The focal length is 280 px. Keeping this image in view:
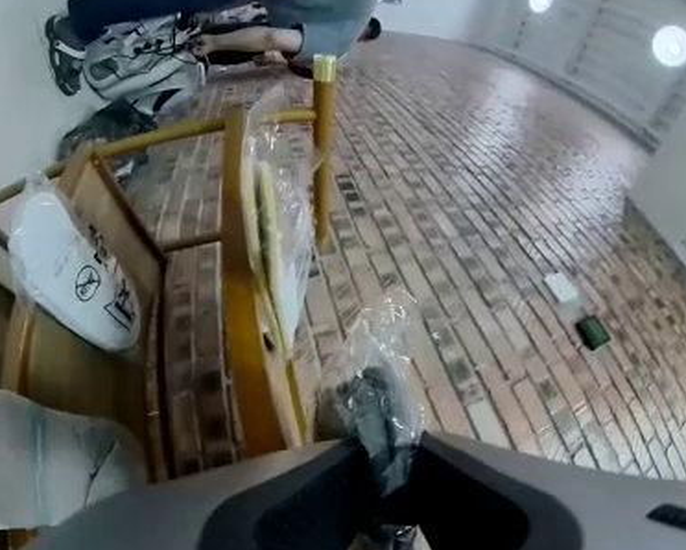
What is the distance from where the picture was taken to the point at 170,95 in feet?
3.83

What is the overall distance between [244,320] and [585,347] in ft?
2.56

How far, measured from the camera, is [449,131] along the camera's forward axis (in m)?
1.22

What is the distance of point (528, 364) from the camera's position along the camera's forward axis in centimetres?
51.4

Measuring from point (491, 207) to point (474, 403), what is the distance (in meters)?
0.67

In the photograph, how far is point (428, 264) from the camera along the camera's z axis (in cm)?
68.3

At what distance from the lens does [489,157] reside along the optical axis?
1090 millimetres

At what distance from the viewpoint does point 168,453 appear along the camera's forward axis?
410 mm

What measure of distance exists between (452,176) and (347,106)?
2.405ft

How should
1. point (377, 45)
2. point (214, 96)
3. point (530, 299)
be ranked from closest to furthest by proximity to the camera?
1. point (530, 299)
2. point (214, 96)
3. point (377, 45)

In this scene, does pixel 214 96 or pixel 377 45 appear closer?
pixel 214 96

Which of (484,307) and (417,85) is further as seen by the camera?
(417,85)

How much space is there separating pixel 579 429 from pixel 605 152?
87.79 inches

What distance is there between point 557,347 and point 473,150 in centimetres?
94.8

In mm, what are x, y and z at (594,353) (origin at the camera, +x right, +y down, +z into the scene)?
(641, 194, 524)

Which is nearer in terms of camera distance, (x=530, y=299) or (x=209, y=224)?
(x=530, y=299)

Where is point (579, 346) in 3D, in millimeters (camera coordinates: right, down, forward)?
(595, 173, 538)

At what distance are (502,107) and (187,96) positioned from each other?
1958mm

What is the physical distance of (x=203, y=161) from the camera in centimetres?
96.6

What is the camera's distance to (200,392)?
48.2cm

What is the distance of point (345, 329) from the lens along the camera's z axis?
0.56 m

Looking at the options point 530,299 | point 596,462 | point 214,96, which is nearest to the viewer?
point 596,462

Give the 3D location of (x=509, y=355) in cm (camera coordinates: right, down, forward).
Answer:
(36.6, 17.5, 52.9)
